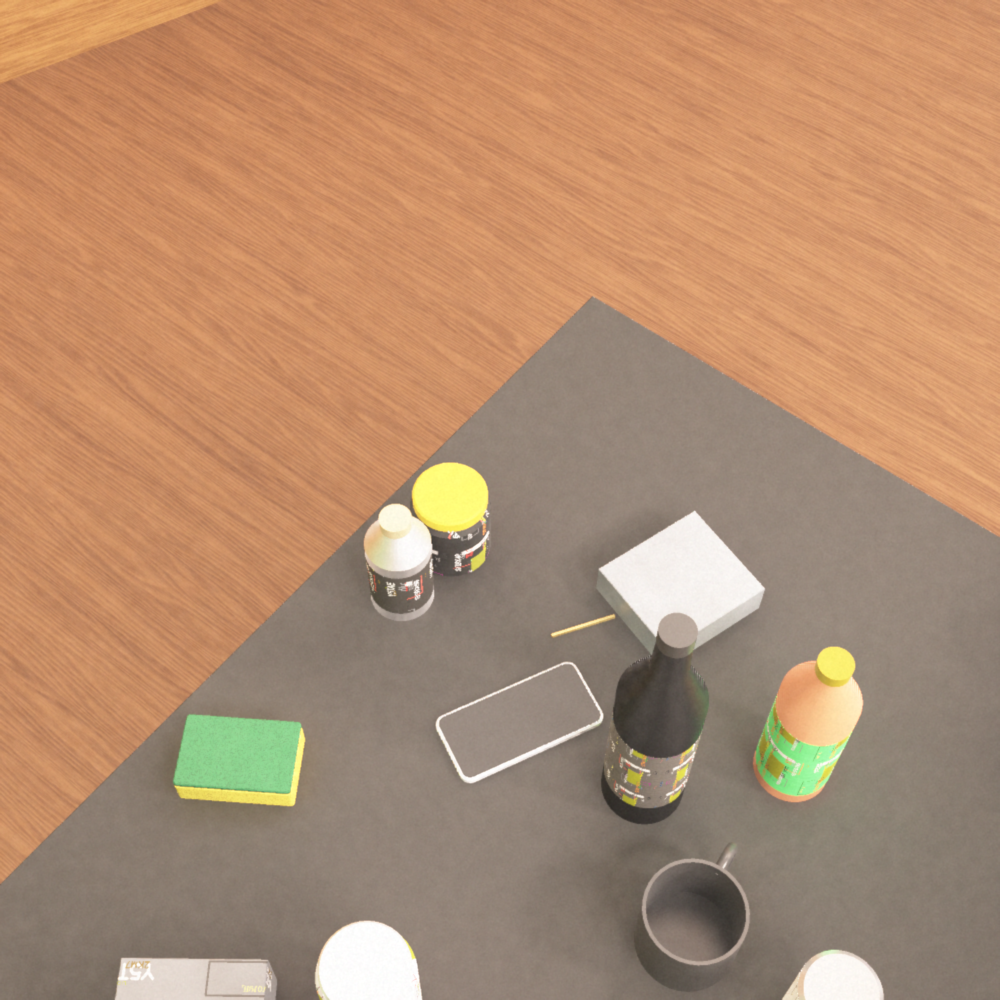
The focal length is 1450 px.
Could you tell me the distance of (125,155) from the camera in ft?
9.840

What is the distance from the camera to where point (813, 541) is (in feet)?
4.861

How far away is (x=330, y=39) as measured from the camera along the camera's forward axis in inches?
126.10

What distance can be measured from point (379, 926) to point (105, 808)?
0.328 meters

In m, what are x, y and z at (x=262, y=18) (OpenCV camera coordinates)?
(-0.531, -1.076, 3.240)

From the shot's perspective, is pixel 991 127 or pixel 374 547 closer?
pixel 374 547

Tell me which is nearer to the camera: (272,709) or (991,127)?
(272,709)

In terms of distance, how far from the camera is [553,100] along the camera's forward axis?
3.100 meters

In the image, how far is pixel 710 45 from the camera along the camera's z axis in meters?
3.201

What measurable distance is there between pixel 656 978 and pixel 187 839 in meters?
0.432

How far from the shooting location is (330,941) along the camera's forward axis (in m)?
1.127

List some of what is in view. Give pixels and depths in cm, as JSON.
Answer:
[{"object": "mug", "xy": [692, 922], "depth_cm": 126.2}]

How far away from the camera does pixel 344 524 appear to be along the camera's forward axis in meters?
2.508

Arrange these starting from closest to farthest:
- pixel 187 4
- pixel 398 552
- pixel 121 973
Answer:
pixel 121 973, pixel 398 552, pixel 187 4

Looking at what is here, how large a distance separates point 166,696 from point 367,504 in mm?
478

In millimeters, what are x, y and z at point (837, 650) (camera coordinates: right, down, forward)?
(274, 122, 1177)

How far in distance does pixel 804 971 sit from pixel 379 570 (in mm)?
514

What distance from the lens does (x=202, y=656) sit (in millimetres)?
2366
